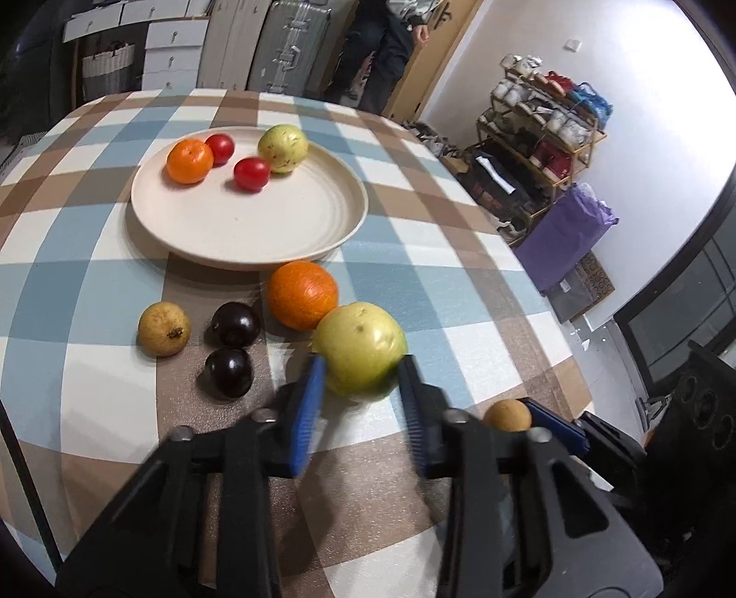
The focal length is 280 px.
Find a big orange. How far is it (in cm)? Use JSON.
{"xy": [302, 295], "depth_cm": 16.1}
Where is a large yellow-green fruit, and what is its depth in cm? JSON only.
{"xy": [360, 348], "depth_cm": 12.6}
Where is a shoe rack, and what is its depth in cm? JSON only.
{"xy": [548, 124], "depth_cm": 109.3}
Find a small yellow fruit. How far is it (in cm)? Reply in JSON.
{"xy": [163, 328], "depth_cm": 12.3}
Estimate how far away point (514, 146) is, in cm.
136.7
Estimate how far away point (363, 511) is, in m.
0.125
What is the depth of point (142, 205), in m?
0.166
